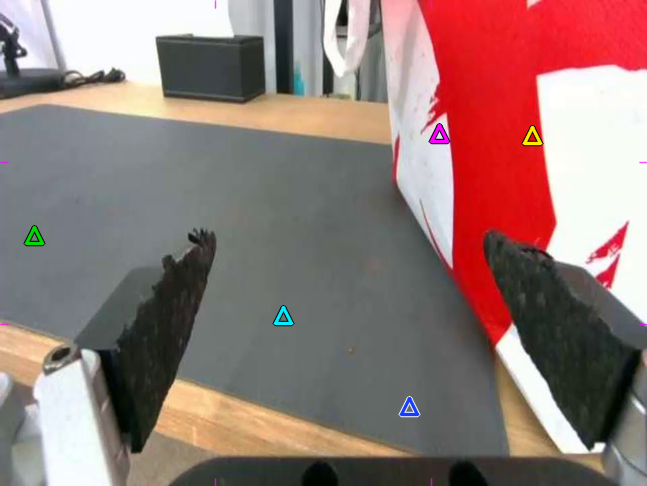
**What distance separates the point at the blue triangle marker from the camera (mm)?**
About 193mm from the camera.

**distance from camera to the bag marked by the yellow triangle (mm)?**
Its depth is about 142mm.

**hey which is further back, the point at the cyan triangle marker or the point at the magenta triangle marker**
The point at the cyan triangle marker is the more distant one.

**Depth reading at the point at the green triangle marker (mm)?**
Depth: 315mm.

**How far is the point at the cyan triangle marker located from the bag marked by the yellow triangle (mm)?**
177mm

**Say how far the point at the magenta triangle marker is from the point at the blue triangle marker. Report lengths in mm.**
The distance is about 120mm.

